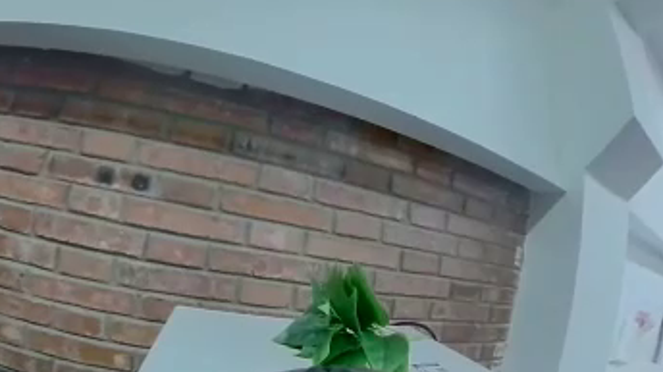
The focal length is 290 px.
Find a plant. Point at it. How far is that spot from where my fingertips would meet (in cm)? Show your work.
Where the fingertips would meet: at (346, 363), depth ~ 11.0 cm
Plant: at (342, 324), depth ~ 30.2 cm
Forward = object depth - fingertip depth = 30.2 - 11.0 = 19.2 cm
Right of the fingertips ~ 0.8 cm
Down from the fingertips ~ 4.9 cm
Distance = sqrt(forward**2 + right**2 + down**2) = sqrt(19.2**2 + 0.8**2 + 4.9**2) = 19.8 cm
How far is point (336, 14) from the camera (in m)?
0.470
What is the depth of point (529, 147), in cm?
64.7
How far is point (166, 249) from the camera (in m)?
0.510
